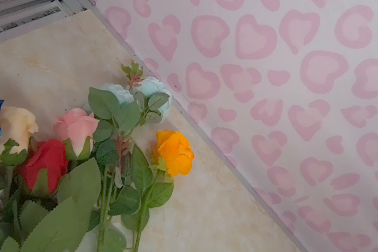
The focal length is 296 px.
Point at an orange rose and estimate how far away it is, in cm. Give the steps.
Location: (174, 153)
Opposite edges: (153, 149), (194, 157)
Size in pixels = √((194 − 153)² + (157 − 149)²) = 42 px
Actual size ≈ 6.4 cm
Distance = focal length × actual size / size in pixels = 296 × 6.4 / 42 = 45.1 cm
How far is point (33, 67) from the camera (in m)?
0.410
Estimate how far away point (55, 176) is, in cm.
32.1
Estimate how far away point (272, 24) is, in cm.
47.1
